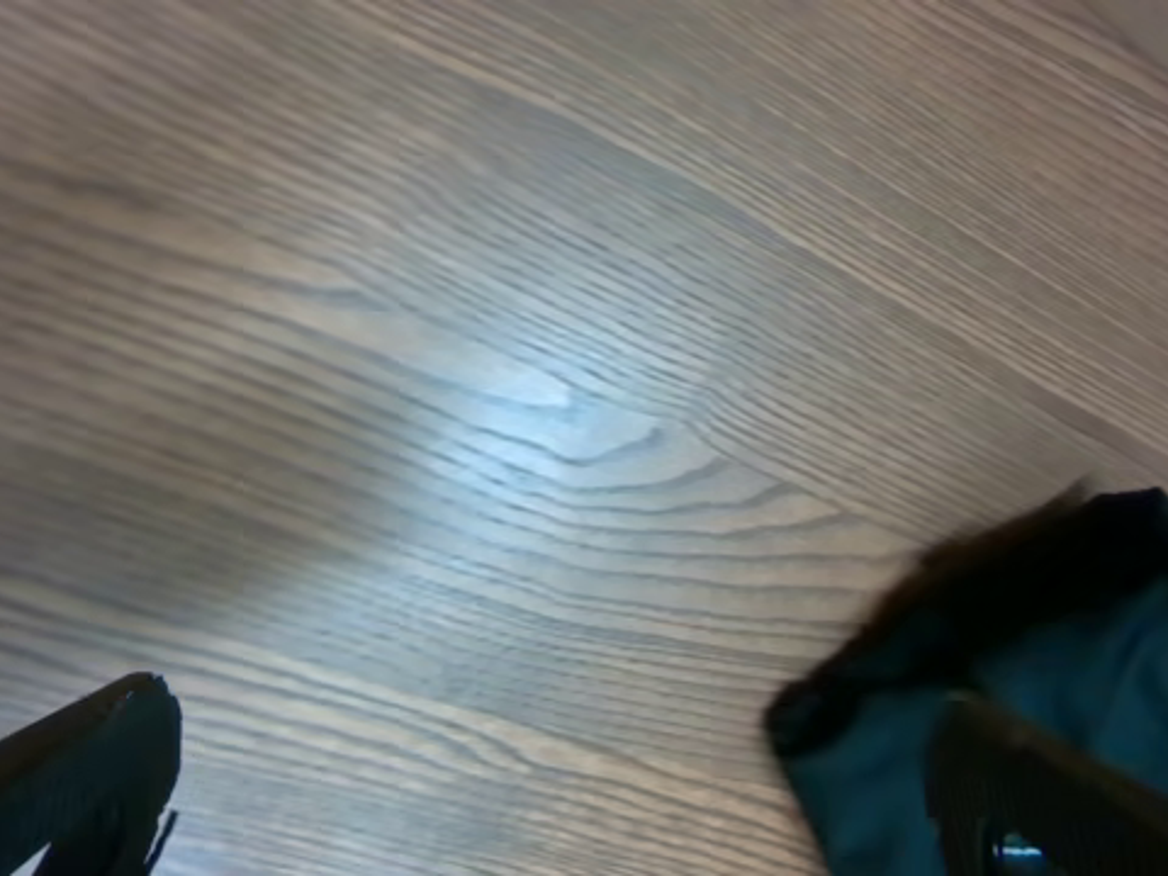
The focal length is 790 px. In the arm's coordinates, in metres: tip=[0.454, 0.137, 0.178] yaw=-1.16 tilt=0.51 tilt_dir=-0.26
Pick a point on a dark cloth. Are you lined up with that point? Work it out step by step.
Dark cloth: at (1086, 621)
Spot straight below the gripper: (375, 506)
Offset right in the image ≈ 0.294 m
Offset up in the image ≈ -0.055 m
Image right, in the arm's axes = (cos(yaw), sin(yaw)) = (cos(-1.16), sin(-1.16)) = (0.399, -0.917)
Image up, in the arm's axes = (-sin(yaw), cos(yaw)) = (0.917, 0.399)
Move = offset right × image right + offset up × image up = 0.294 × (0.399, -0.917) + (-0.055) × (0.917, 0.399) = (0.067, -0.292) m
Goal = tip + move = (0.454, 0.137) + (0.067, -0.292) = (0.521, -0.155) m
Length of the move = √(0.067² + (-0.292)²) = 0.300 m
Lined up (within 0.02 m)? 0.300 ≥ 0.02, so no
